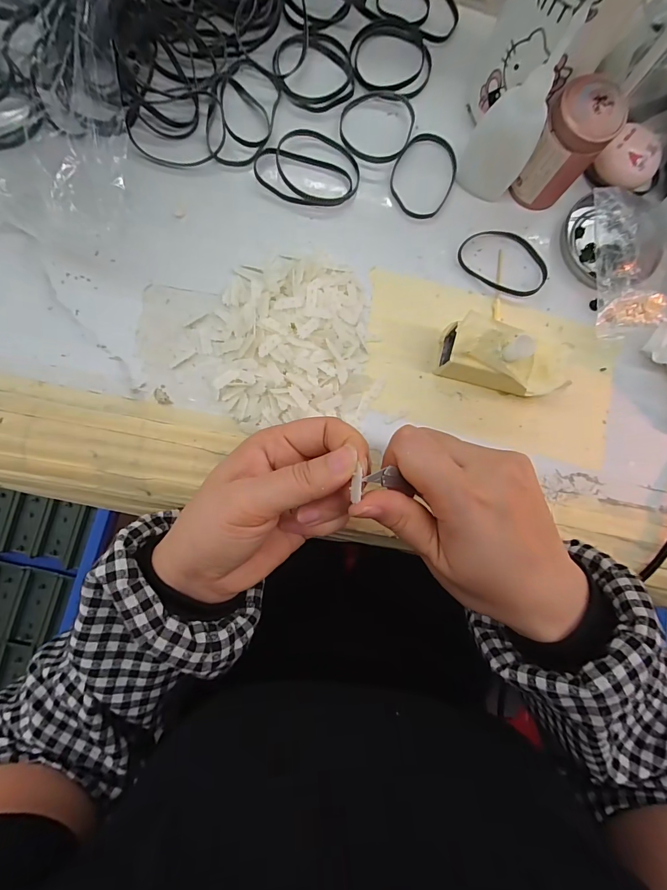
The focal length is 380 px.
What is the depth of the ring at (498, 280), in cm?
29.4
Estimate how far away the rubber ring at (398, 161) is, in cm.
29.5
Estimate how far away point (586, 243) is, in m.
0.285
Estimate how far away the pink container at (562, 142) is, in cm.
27.2
